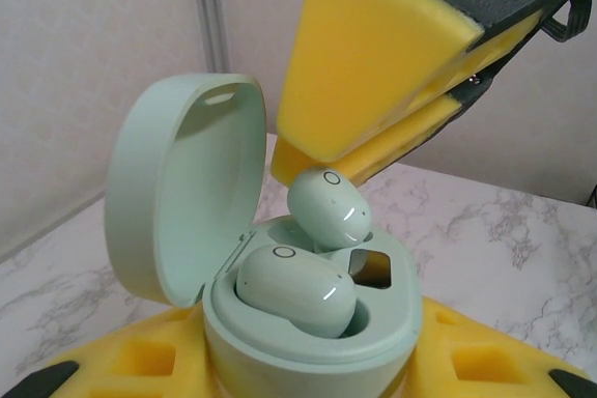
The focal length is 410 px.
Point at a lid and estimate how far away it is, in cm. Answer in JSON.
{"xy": [205, 194], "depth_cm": 10.2}
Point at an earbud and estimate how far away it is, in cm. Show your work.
Location: (288, 282)
Endpoints: (243, 261), (353, 313)
Apparent size = √((353 − 243)² + (313 − 261)²) = 122 px
Physical size ≈ 2.2 cm
Depth = focal length × physical size ÷ apparent size = 410 × 2.2 ÷ 122 = 7.4 cm
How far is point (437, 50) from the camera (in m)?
0.070
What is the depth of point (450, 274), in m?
0.497
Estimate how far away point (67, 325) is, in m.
0.444
